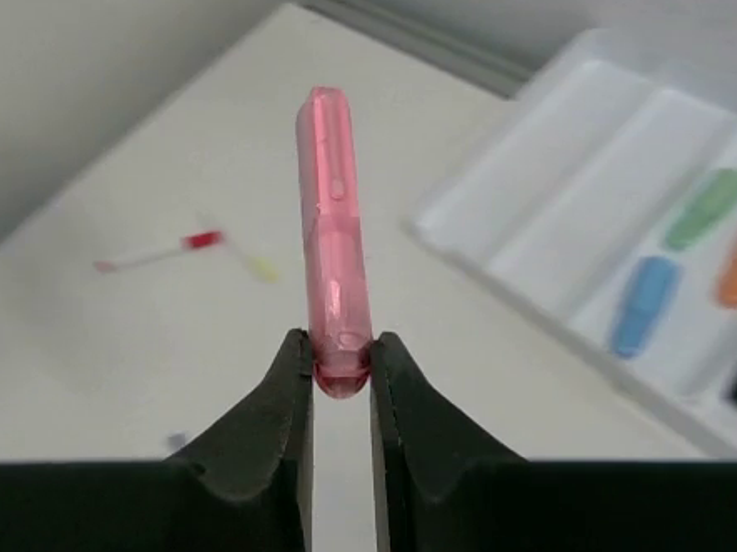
Find the true width of the pink highlighter. (in centimeters)
1.3 cm
Estimate the camera's range to the pink highlighter.
Options: 13.5 cm | 19.3 cm
13.5 cm
Tell me how far into the scene the blue pen sits, measured from the camera.
Options: 48.0 cm | 22.7 cm
48.0 cm
How far is the pink highlighter seen at column 339, row 311 away from the blue pen seen at column 654, row 281?
Options: 41.0 cm | 67.5 cm | 24.9 cm
41.0 cm
